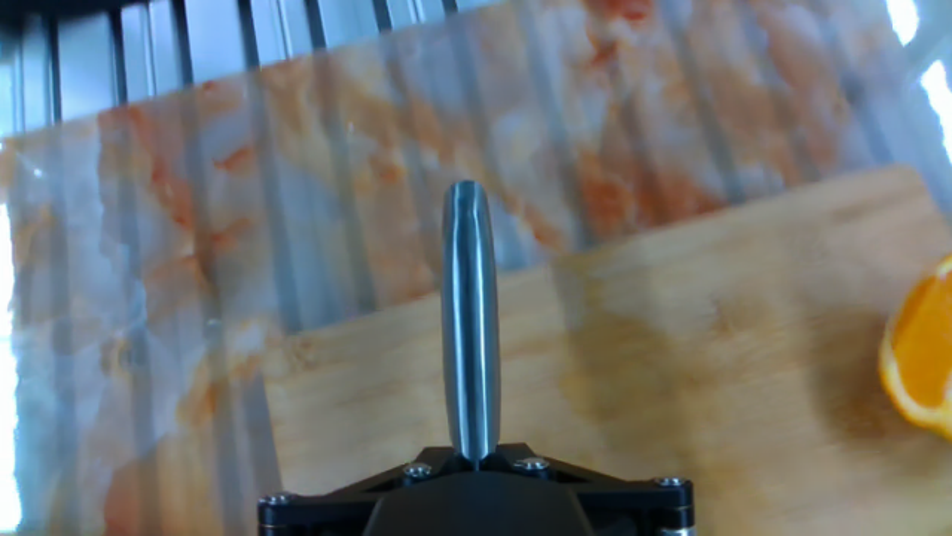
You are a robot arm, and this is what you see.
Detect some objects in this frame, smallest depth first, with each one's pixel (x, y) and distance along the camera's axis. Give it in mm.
- orange half: [915, 362]; 273 mm
- wooden cutting board: [734, 353]; 311 mm

